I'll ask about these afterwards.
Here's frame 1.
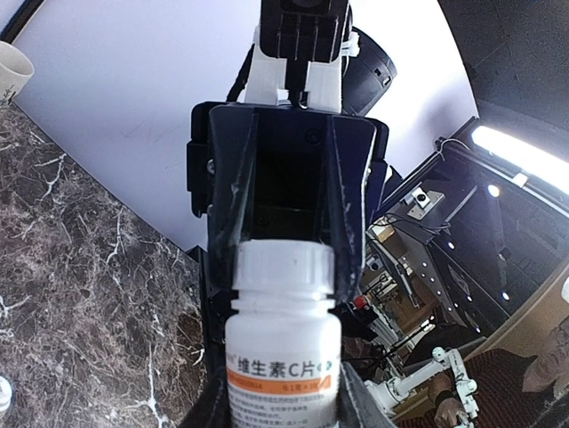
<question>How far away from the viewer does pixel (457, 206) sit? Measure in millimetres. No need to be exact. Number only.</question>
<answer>736</answer>
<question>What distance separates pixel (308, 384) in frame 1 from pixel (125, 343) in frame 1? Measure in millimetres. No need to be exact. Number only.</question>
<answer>399</answer>
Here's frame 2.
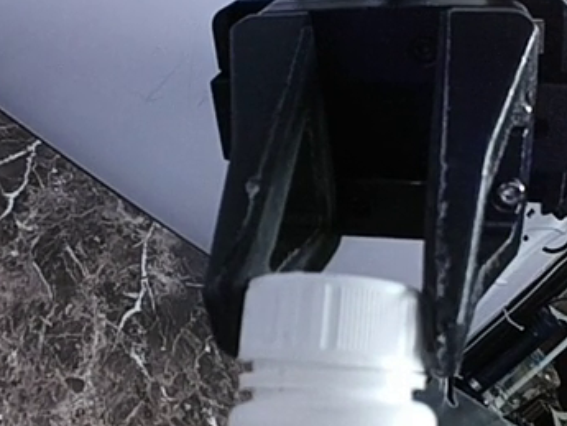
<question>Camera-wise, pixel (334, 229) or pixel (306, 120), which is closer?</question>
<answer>pixel (306, 120)</answer>
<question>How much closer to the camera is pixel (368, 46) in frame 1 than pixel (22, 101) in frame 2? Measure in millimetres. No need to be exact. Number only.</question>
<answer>508</answer>
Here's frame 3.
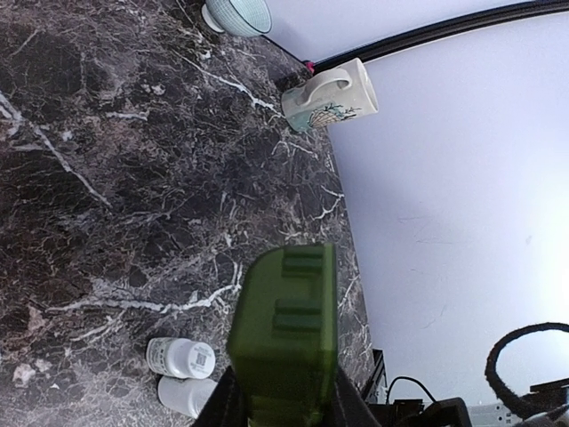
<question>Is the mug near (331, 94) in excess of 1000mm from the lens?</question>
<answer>no</answer>
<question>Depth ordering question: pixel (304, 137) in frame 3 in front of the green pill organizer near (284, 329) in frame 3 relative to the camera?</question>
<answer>no</answer>
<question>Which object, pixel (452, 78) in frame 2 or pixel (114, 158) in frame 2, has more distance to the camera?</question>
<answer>pixel (114, 158) in frame 2</answer>
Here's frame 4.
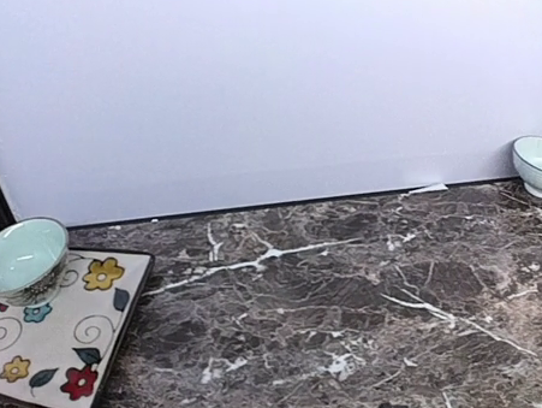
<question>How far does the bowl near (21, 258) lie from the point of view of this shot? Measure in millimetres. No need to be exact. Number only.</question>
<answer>395</answer>
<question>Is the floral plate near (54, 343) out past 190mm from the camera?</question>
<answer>yes</answer>
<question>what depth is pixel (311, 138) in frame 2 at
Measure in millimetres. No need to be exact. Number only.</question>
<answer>134</answer>
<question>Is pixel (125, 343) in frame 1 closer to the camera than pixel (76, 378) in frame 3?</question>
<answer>no</answer>
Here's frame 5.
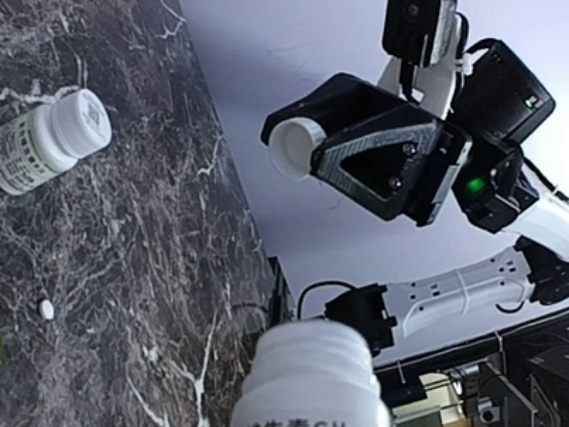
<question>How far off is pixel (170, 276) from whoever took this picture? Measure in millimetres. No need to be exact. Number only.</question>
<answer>344</answer>
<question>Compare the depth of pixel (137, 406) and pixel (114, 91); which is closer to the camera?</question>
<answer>pixel (137, 406)</answer>
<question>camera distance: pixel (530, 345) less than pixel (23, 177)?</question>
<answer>no</answer>
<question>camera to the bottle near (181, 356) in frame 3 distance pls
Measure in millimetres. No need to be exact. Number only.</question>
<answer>178</answer>
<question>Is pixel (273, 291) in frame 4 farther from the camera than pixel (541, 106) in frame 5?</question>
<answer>yes</answer>
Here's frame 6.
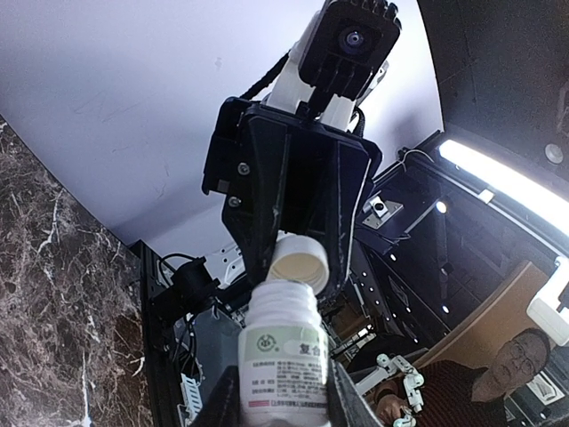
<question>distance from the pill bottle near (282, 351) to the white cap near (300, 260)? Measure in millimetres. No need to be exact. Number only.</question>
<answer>40</answer>
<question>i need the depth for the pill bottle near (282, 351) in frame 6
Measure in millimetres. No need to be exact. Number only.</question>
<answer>78</answer>
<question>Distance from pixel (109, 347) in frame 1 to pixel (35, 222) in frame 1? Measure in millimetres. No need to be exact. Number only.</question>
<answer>214</answer>
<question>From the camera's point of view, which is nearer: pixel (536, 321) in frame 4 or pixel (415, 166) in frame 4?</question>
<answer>pixel (536, 321) in frame 4</answer>
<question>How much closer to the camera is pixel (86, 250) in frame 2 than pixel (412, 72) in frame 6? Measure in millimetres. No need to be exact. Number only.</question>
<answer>167</answer>
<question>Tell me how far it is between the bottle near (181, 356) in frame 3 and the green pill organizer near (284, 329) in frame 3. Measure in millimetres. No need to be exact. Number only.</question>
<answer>149</answer>
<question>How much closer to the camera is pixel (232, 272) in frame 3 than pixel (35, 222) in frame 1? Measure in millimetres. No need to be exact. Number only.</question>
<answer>51</answer>
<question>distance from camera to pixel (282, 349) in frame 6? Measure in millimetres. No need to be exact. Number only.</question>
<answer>79</answer>
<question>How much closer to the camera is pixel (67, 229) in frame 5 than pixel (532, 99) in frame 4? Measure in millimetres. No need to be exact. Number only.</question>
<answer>286</answer>
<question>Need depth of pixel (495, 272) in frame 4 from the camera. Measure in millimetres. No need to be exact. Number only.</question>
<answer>410</answer>
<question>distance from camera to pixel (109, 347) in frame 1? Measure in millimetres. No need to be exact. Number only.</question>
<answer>339</answer>
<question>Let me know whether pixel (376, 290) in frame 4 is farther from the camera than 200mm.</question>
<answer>yes</answer>
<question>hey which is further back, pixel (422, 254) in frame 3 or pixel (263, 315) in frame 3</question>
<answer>pixel (422, 254) in frame 3</answer>
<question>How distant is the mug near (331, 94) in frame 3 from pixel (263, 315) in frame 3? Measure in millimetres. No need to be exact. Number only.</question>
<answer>412</answer>
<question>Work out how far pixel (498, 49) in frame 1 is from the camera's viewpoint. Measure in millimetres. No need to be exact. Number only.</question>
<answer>2131</answer>
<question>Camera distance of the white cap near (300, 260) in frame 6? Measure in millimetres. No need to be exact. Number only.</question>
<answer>112</answer>
